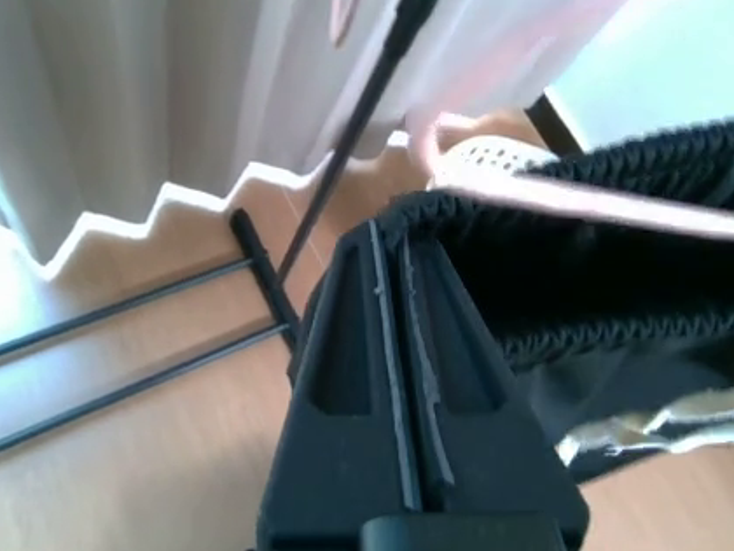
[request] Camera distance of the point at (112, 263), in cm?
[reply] 117.3
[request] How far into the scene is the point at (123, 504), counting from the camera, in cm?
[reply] 101.0
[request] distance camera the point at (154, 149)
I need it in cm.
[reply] 96.5
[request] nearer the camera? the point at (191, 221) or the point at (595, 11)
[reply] point at (595, 11)
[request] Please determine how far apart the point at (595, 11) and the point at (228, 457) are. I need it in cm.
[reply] 112.0
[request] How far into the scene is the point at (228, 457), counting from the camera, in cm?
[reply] 110.0
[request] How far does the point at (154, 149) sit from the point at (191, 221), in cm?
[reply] 32.2
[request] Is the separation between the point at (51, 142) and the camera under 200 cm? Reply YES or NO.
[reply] YES
